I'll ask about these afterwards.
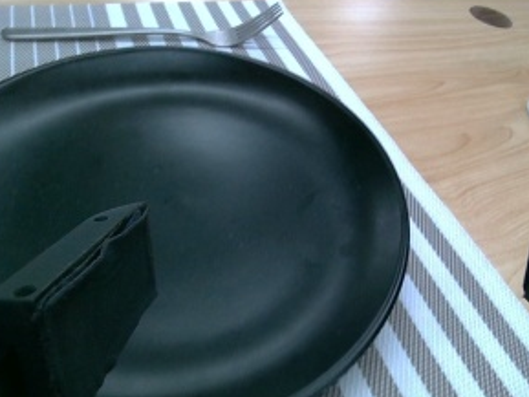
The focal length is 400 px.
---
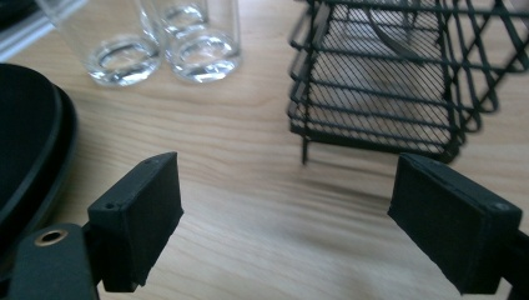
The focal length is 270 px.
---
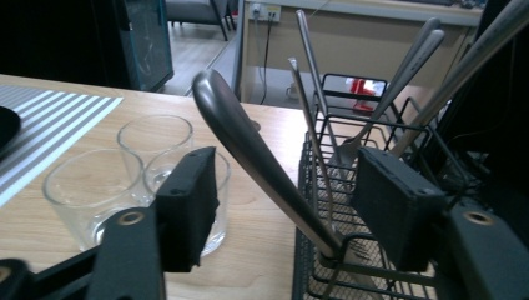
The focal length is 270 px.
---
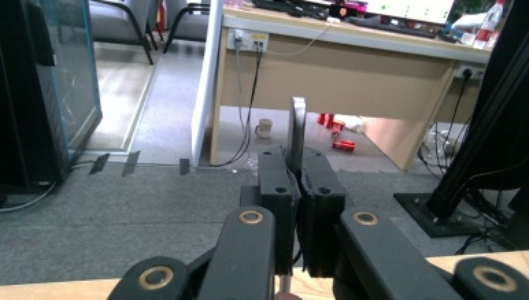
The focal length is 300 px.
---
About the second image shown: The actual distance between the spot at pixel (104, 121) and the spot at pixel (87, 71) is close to 6.1 centimetres.
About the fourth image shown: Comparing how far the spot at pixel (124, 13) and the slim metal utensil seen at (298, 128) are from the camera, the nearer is the slim metal utensil seen at (298, 128).
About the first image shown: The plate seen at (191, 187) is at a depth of 20.5 centimetres.
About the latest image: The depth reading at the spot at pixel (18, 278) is 85.7 centimetres.
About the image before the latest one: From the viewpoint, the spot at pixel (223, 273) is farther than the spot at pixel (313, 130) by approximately 7.8 centimetres.
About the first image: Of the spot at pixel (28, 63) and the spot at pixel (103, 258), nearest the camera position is the spot at pixel (103, 258).
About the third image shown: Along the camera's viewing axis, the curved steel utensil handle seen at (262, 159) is 7.6 centimetres out.
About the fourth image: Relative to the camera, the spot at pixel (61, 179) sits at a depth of 113.4 centimetres.
